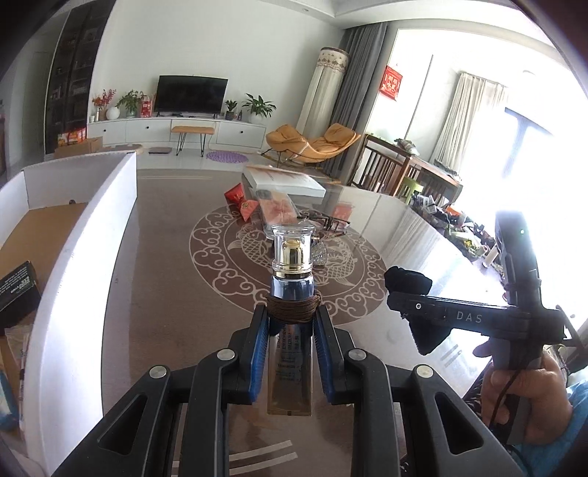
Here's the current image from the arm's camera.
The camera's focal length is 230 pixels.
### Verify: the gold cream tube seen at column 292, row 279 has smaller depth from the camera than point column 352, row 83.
yes

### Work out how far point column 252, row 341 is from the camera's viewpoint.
0.087 m

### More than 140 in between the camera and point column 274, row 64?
no

